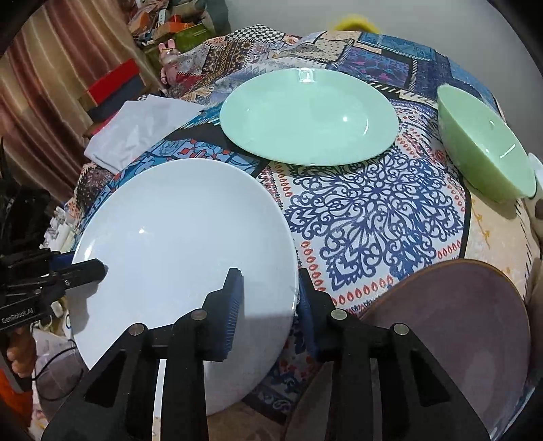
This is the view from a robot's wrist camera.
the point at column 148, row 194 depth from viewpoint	16.2 cm
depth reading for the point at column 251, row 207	13.5 cm
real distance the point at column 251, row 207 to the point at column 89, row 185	55.9 cm
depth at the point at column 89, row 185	41.8 cm
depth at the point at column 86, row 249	14.4 cm
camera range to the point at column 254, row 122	19.6 cm
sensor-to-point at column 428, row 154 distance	14.2 cm
